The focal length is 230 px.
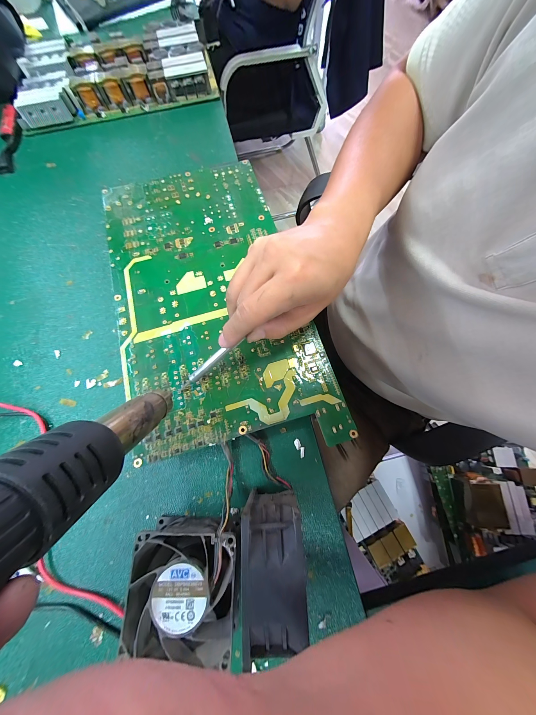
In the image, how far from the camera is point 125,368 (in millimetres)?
225

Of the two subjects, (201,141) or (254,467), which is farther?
(201,141)

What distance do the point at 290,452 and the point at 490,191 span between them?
0.871ft

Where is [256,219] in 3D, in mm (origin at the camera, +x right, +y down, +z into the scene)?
(-14, -168, 278)

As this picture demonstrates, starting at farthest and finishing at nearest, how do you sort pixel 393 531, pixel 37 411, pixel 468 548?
pixel 393 531, pixel 468 548, pixel 37 411

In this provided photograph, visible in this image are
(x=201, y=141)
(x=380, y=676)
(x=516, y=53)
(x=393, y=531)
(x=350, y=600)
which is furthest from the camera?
(x=393, y=531)

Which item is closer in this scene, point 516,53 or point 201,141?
point 516,53

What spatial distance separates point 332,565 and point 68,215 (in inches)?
21.27

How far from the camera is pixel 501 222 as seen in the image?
166 mm

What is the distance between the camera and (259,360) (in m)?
0.23

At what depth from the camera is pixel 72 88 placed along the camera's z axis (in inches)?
14.48

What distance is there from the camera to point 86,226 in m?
0.33

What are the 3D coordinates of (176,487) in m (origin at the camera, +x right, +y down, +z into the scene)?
(-0.090, 0.128, 0.225)

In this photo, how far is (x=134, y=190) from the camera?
0.29 meters

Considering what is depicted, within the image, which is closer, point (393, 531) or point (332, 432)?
point (332, 432)

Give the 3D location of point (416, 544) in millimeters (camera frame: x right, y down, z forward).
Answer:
(430, 542, 658)

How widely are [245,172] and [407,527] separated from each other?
0.95 meters

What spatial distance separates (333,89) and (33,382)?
1325mm

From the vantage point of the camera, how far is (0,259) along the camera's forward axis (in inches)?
12.29

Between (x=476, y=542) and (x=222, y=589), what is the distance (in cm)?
71.6

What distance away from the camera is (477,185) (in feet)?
0.57

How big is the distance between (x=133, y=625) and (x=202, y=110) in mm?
678

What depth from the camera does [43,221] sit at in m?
0.33
